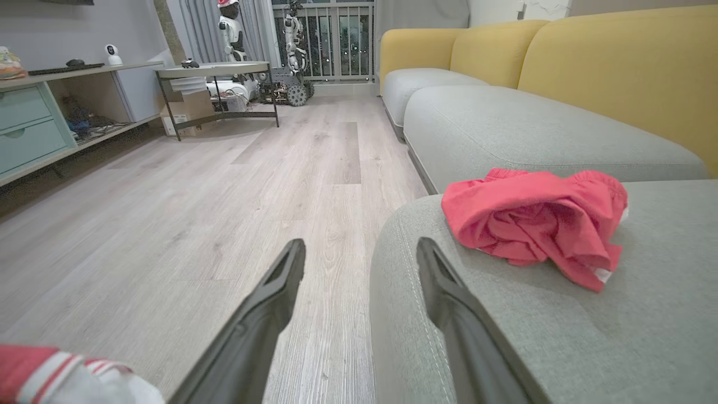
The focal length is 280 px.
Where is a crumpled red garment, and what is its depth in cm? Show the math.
Pixel: (533, 224)
Endpoints: (518, 266), (549, 172)
Size in pixels = √((549 − 518)² + (266 − 172)²) = 99 px
Physical size ≈ 10.4 cm
Depth = focal length × physical size / size in pixels = 280 × 10.4 / 99 = 29.4 cm
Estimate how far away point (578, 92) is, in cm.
112.6
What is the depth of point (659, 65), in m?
0.783
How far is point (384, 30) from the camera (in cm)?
329.6
